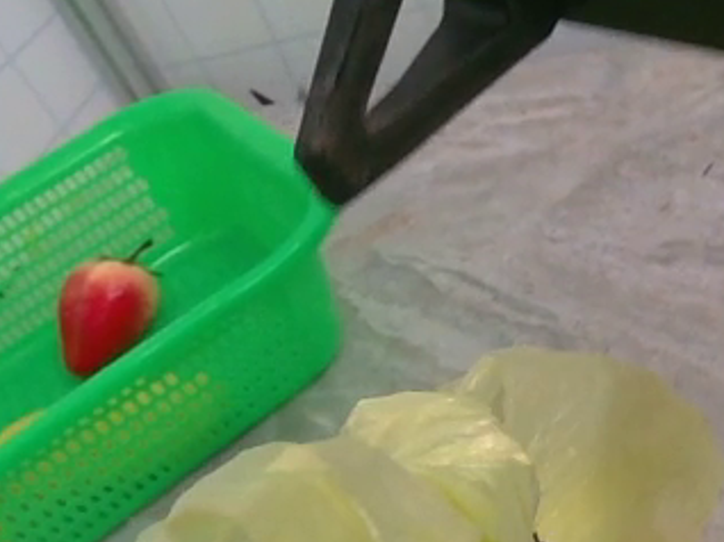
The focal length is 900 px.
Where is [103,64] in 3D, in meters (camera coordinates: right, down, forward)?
(-0.235, -0.189, 0.862)

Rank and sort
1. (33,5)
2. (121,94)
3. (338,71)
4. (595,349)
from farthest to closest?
(121,94)
(33,5)
(595,349)
(338,71)

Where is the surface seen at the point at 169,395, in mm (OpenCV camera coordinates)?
(-88, 58, 428)

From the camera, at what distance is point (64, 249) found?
1.998 ft

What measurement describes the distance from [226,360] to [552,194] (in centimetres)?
21.8

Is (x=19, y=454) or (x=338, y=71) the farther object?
(x=19, y=454)

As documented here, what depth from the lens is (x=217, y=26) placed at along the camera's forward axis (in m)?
0.828

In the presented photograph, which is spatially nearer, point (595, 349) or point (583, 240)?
point (595, 349)

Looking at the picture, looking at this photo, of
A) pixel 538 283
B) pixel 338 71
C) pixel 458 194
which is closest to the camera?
pixel 338 71

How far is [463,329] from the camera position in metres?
0.472

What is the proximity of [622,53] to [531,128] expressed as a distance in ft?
0.316

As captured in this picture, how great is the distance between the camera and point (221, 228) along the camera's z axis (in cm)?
62.1

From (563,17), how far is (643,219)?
0.306m

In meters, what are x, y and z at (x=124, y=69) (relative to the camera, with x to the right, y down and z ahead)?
(-0.216, -0.185, 0.862)

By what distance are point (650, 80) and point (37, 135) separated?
1.678 feet

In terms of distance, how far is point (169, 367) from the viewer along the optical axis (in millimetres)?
414

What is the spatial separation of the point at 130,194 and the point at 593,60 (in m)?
0.331

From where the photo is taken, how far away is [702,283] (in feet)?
1.399

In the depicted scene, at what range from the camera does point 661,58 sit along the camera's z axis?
0.592 meters

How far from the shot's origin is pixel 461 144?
609 millimetres

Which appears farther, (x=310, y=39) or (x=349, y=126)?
(x=310, y=39)

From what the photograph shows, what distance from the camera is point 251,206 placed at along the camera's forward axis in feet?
1.886

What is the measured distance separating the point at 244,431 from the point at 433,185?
209 millimetres
